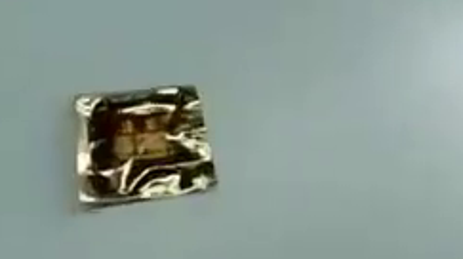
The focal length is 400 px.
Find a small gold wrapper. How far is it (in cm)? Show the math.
Position in the image: (141, 151)
Endpoints: (78, 152), (207, 138)
Size in pixels = √((207 − 78)² + (152 − 138)²) = 130 px
Physical size ≈ 6.3 cm
Depth = focal length × physical size ÷ size in pixels = 400 × 6.3 ÷ 130 = 19.4 cm
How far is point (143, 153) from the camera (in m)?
0.19
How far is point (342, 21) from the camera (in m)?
0.27
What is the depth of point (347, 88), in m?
0.23
